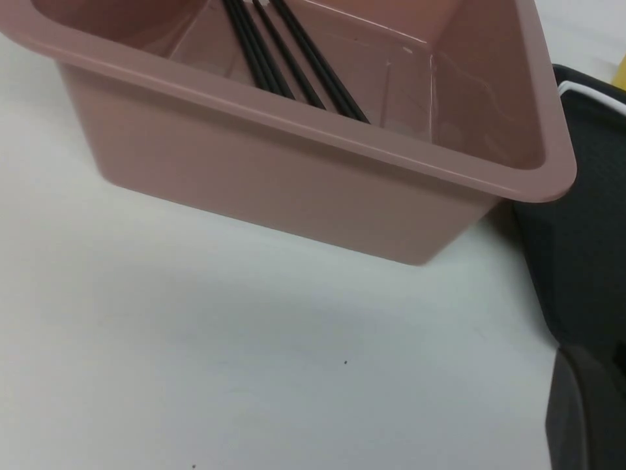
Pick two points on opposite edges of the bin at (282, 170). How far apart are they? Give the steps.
Physical size ≈ 19.8 cm
Edge pixels: (83, 132), (567, 132)
Apparent size = 567 - 83 = 484 px
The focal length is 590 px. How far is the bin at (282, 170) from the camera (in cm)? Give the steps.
Distance = focal length × physical size / apparent size = 590 × 19.8 / 484 = 24.1 cm
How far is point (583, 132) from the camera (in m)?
0.423
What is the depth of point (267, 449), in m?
0.207
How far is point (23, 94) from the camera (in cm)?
28.0
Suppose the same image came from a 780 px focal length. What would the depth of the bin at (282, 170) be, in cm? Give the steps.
Distance = focal length × physical size / apparent size = 780 × 19.8 / 484 = 31.9 cm
